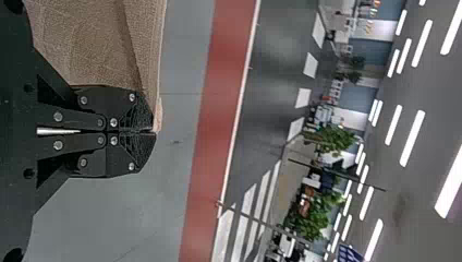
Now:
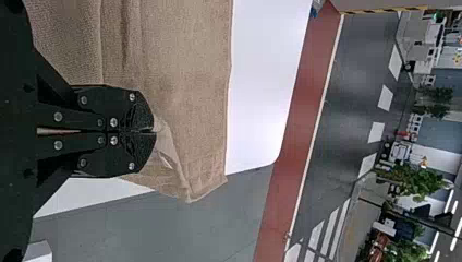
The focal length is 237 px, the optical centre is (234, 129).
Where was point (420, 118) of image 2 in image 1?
[340, 84]
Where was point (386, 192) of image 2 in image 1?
[313, 151]
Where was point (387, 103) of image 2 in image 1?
[312, 70]
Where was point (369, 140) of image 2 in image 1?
[297, 105]
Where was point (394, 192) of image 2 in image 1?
[320, 150]
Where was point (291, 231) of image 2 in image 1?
[222, 199]
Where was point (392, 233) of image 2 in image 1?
[317, 185]
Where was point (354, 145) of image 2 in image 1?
[283, 111]
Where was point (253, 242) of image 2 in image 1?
[180, 215]
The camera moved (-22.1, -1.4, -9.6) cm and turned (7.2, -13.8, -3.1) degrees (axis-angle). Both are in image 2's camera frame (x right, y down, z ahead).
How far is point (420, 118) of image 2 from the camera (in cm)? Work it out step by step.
In image 1: (340, 84)
Lens distortion: small
Corrected for the turn = (340, 84) rotated by (-7.2, 13.8, 3.1) degrees = (418, 118)
Parallax in x = 418 - 420 = -2 px, too small to triangulate
Estimated depth ≈ 1174.8 cm
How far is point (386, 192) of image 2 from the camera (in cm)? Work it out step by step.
In image 1: (313, 151)
Lens distortion: small
Corrected for the turn = (313, 151) rotated by (-7.2, 13.8, 3.1) degrees = (384, 193)
Parallax in x = 384 - 386 = -2 px, too small to triangulate
Estimated depth ≈ 858.5 cm
